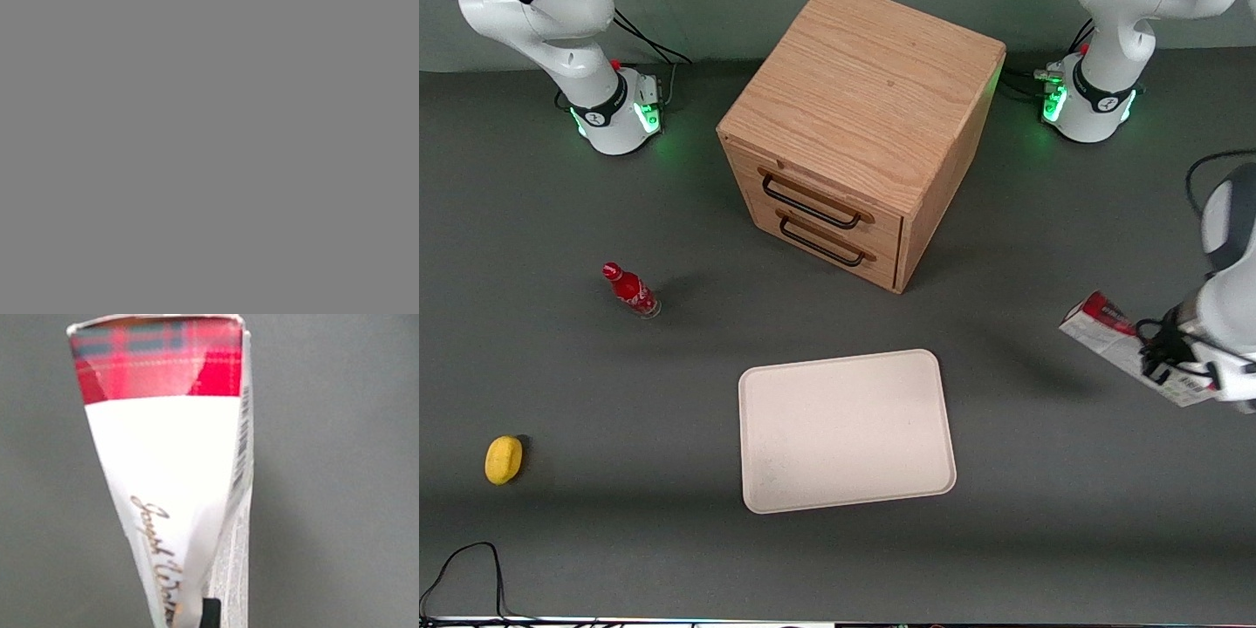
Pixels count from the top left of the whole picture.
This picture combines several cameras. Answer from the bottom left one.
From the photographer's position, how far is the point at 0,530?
0.466 metres

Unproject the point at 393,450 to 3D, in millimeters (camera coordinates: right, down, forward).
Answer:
(156, -17, 402)

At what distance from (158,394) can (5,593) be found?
16.76 inches

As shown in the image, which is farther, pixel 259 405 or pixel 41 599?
pixel 41 599

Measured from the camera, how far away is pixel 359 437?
40.4 centimetres

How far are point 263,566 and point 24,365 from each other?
28.0 centimetres

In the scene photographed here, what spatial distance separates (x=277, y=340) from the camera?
15.76 inches

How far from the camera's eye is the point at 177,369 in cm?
11.9

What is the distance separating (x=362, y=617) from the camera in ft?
1.409

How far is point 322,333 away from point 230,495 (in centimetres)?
30.6

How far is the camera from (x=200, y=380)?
0.119m

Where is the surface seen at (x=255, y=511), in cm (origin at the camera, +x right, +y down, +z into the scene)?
(4.1, 3.6, 42.4)

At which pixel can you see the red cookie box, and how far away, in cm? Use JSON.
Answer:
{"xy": [175, 486], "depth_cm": 12.0}

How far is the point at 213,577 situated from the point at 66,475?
33.9cm

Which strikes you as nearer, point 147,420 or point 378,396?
point 147,420

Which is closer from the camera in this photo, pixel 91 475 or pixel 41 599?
pixel 91 475

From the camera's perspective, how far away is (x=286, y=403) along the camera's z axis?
40.8cm

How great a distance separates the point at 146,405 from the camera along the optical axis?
12.0 cm
